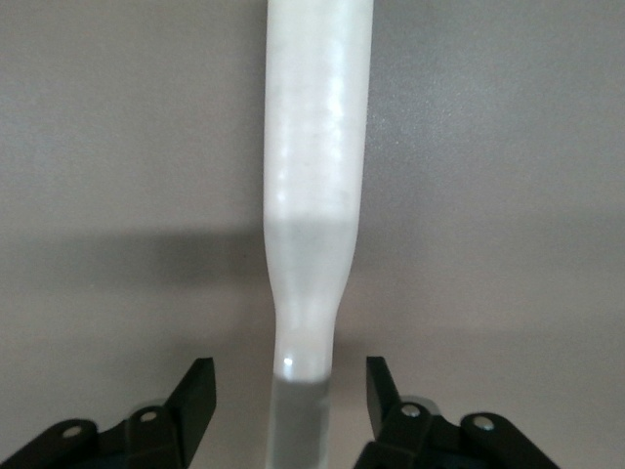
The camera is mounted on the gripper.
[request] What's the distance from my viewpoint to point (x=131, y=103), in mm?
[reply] 188 mm
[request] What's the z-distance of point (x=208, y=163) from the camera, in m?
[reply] 0.192 m
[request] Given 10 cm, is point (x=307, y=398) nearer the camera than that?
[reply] no
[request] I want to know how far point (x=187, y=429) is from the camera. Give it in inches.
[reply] 4.8 in
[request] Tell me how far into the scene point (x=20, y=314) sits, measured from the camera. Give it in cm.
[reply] 20.4 cm
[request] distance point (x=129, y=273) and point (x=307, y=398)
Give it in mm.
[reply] 117 mm
